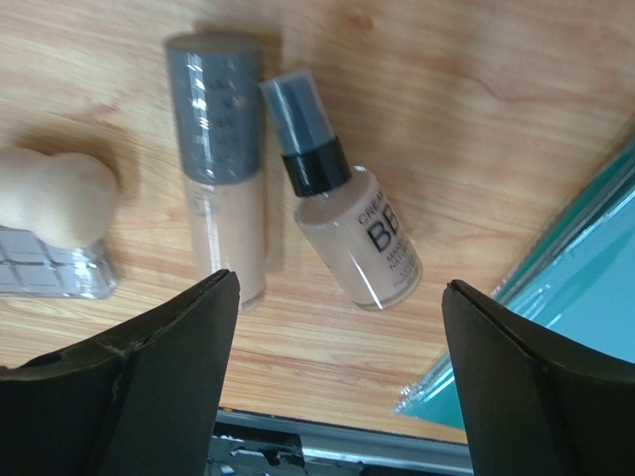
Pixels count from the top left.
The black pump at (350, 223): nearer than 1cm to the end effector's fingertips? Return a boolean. false
